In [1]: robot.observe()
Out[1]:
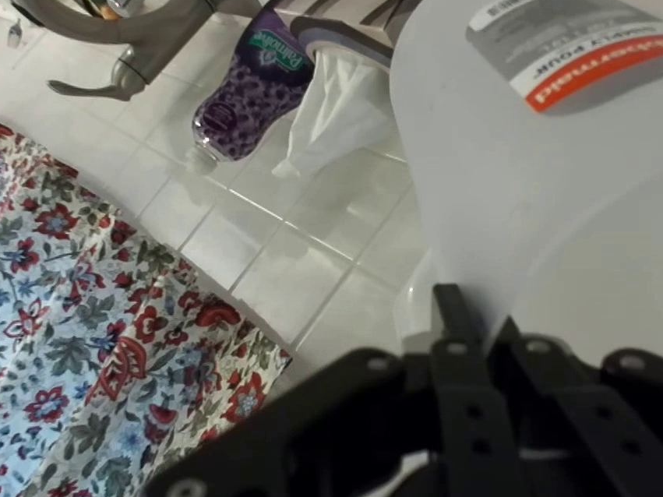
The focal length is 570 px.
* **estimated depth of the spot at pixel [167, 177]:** 802 millimeters
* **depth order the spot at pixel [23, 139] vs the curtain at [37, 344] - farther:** the spot at pixel [23, 139]
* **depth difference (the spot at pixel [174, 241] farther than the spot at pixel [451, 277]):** 571 millimeters
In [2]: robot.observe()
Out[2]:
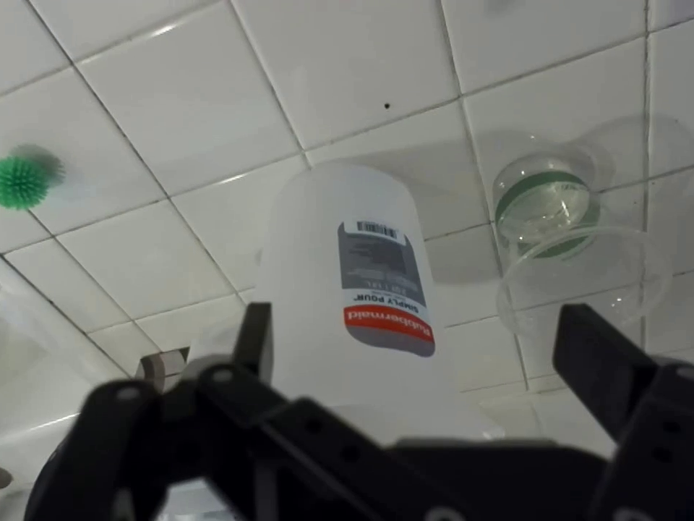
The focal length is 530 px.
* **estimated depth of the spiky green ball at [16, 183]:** 349 millimeters
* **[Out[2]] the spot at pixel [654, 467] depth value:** 85 millimeters
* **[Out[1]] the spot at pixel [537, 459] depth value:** 92 millimeters
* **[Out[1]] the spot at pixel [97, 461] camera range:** 515 millimeters
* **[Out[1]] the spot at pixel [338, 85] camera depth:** 403 millimeters
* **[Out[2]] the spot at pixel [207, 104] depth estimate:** 345 millimeters
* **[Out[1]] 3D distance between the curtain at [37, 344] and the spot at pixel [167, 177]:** 310 millimeters
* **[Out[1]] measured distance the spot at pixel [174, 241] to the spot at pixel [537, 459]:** 690 millimeters
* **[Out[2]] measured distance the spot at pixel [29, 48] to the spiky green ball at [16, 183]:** 90 millimeters
